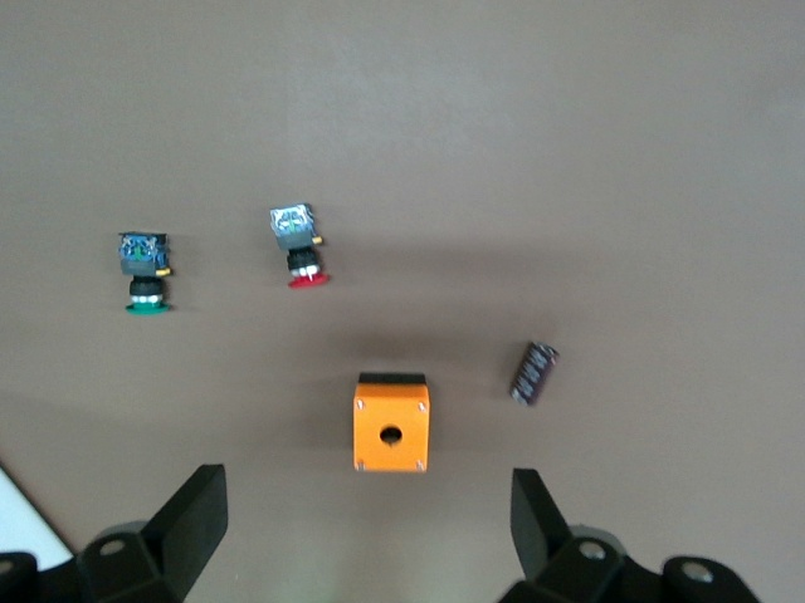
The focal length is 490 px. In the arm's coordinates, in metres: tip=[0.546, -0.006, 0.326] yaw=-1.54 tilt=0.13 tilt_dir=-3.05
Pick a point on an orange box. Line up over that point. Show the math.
Orange box: pixel (393, 401)
Going straight down, the gripper lands at: (388, 281)
Offset right in the image ≈ 0.004 m
Offset up in the image ≈ -0.105 m
Image right, in the arm's axes = (cos(yaw), sin(yaw)) = (cos(-1.54), sin(-1.54)) = (0.031, -1.000)
Image up, in the arm's axes = (-sin(yaw), cos(yaw)) = (1.000, 0.031)
Move = offset right * image right + offset up * image up = 0.004 * (0.031, -1.000) + (-0.105) * (1.000, 0.031) = (-0.105, -0.007) m
New position = tip + move = (0.546, -0.006) + (-0.105, -0.007) = (0.441, -0.013) m
Length of the move = sqrt((-0.105)^2 + (-0.007)^2) = 0.105 m
Lined up to begin with (within 0.02 m)? 0.105 >= 0.02, so no
